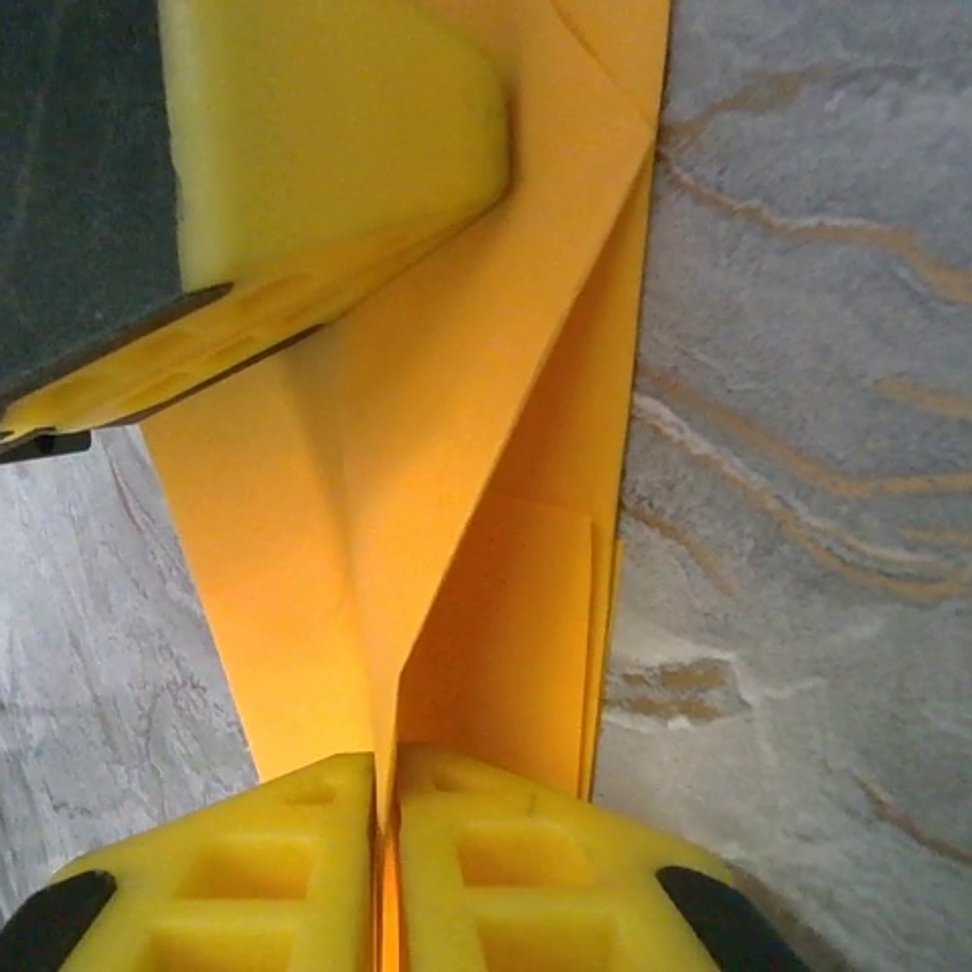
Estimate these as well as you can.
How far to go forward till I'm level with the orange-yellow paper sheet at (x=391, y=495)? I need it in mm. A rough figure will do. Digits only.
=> 25
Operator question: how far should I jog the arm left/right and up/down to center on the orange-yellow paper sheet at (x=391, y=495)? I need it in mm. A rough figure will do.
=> right 1 / up 26
